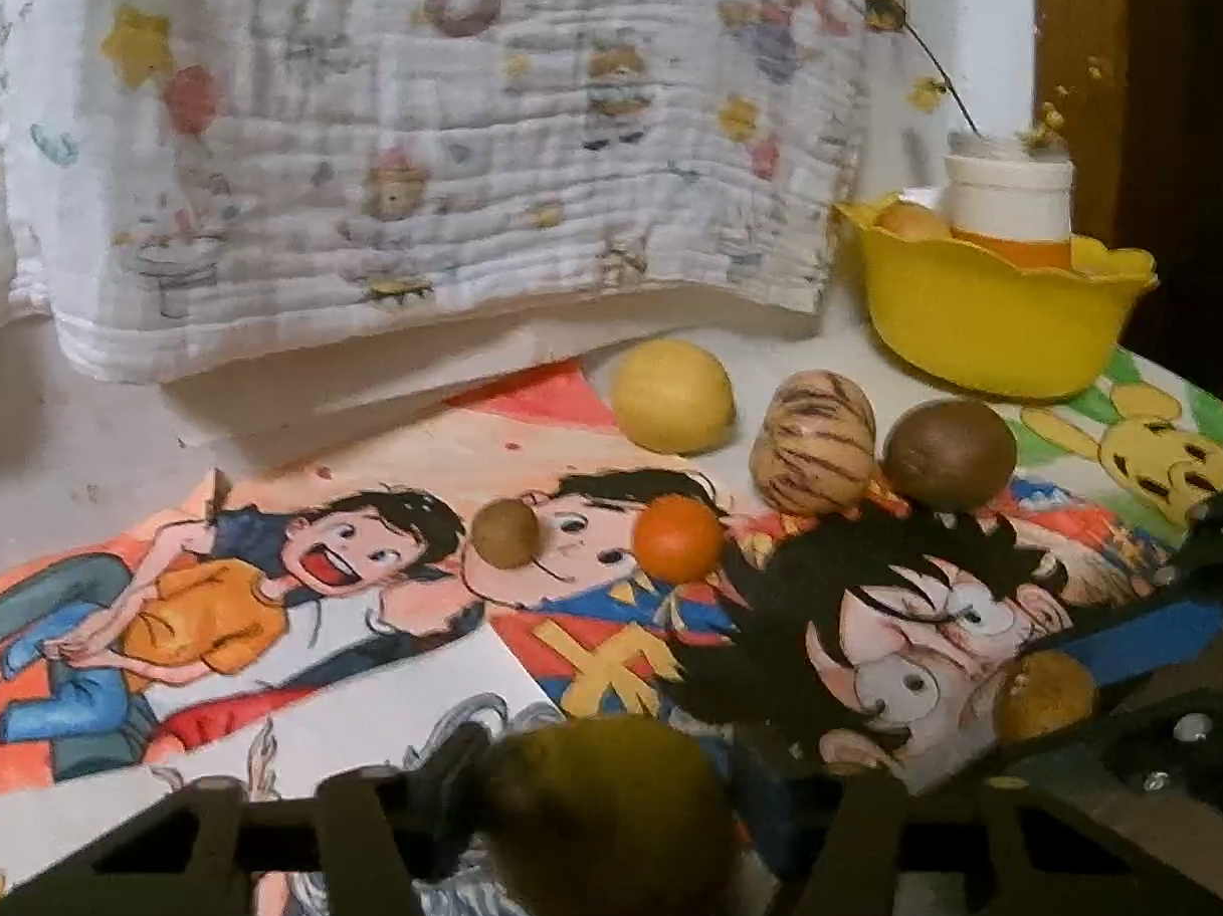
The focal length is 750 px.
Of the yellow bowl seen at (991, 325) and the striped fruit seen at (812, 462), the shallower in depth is the striped fruit.
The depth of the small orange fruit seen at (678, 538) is 11 inches.
